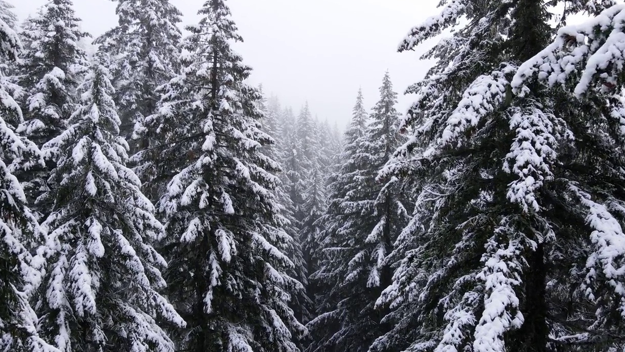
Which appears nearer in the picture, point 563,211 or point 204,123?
point 563,211

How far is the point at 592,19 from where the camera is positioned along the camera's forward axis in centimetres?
342

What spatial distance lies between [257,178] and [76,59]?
8289 mm

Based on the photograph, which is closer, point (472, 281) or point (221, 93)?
point (472, 281)

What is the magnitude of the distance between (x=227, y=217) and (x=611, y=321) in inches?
389

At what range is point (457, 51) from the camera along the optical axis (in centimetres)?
731

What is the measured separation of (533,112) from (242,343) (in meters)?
9.53

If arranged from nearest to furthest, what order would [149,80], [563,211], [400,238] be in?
[563,211] → [400,238] → [149,80]

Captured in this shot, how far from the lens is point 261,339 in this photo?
12.1 m

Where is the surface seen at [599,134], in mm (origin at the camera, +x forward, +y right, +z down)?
(6297, 5067, -734)

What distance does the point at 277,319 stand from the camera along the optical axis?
12.1 m

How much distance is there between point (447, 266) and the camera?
6569mm

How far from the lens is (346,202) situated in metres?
17.7

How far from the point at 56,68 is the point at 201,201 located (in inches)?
290

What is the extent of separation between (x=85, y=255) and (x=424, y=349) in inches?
305

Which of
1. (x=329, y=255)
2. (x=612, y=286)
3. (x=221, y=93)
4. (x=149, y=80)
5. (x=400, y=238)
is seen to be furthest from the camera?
(x=329, y=255)

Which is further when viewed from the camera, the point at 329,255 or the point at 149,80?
the point at 329,255

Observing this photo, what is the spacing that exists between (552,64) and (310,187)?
91.7 ft

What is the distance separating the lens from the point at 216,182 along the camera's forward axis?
11.9 metres

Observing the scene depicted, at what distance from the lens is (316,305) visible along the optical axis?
2497 cm

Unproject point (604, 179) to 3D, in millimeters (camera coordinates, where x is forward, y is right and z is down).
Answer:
(5663, 4625, 61)

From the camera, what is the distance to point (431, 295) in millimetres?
6908

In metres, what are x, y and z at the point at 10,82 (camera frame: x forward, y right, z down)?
(12.41, -10.37, -3.20)
